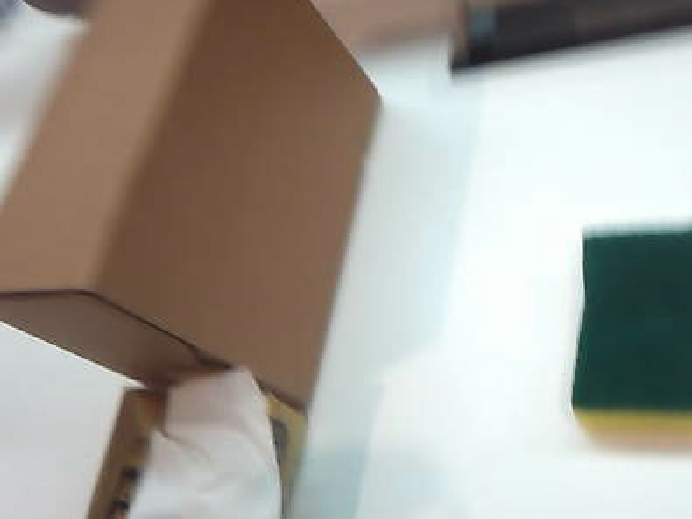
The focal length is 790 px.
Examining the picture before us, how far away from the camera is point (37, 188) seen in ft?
1.340

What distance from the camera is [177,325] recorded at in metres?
0.388

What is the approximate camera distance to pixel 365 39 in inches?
24.68

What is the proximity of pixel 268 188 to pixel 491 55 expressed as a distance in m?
0.206

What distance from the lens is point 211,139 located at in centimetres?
41.6

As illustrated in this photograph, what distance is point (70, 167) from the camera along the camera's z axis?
1.324 feet

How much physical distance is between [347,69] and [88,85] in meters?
0.172

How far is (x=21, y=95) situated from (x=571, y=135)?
55.9 centimetres

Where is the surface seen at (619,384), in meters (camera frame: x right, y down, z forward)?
(0.130, 0.060, 0.368)

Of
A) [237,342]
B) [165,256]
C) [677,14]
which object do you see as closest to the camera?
[165,256]

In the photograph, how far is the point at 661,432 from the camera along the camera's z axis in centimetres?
37.5

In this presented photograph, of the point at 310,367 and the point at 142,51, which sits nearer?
the point at 142,51

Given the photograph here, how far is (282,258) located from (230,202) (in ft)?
0.171

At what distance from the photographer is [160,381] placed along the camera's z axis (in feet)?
1.538

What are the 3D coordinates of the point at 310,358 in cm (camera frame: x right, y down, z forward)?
(-2.1, 5.9, 47.9)

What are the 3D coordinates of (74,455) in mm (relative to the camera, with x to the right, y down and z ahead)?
(-180, 131, 554)

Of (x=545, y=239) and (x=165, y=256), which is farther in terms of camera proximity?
(x=545, y=239)

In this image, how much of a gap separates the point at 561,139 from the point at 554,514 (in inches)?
9.10

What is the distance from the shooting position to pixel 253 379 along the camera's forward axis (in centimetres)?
41.6

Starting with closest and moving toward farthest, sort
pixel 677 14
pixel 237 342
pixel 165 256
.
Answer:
pixel 165 256 → pixel 237 342 → pixel 677 14

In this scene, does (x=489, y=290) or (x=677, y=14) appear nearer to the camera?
(x=489, y=290)

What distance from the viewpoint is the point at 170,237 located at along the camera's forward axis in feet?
1.275

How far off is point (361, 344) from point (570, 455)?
14.7 centimetres
